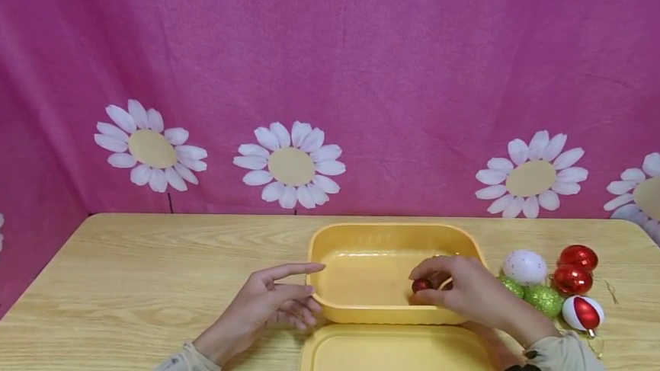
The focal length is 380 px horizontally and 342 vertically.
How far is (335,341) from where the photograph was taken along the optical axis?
0.49 meters

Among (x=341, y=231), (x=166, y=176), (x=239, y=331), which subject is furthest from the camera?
(x=166, y=176)

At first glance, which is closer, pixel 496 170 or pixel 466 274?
pixel 466 274

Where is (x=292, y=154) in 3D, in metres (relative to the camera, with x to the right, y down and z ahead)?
(-0.061, -0.057, 0.626)

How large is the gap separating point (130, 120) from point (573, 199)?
0.74 m

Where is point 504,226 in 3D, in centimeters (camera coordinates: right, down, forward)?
(30.5, 8.0, 66.9)

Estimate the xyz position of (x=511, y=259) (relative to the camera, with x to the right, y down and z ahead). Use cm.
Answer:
(26.0, 11.7, 54.8)

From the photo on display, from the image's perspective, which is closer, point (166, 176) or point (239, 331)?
point (239, 331)

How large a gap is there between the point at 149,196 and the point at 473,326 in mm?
578

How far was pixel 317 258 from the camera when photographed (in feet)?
1.94

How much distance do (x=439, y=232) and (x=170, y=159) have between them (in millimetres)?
459

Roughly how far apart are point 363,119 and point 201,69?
0.797 feet

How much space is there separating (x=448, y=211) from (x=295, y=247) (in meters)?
0.28

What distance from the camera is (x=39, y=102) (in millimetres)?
564

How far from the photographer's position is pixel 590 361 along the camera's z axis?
0.35 m

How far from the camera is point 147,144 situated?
620 millimetres

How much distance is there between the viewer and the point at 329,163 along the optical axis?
24.71 inches

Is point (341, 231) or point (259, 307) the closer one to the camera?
point (259, 307)

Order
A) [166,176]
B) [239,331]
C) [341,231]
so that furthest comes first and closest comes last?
[166,176] → [341,231] → [239,331]

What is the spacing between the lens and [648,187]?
2.086ft

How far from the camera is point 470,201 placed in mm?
669

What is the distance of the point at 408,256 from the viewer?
60.7 cm

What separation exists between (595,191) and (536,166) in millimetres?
130
